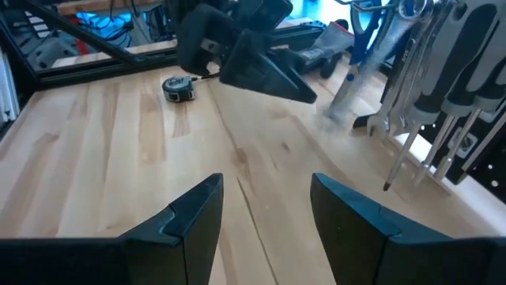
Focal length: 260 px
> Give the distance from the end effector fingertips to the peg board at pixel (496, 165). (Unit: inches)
11.5 inches
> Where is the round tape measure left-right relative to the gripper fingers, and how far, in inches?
5.9 inches left
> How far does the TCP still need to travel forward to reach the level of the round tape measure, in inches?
15.3 inches
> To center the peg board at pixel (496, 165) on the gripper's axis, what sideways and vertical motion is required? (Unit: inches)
9.6 inches right and 2.4 inches down
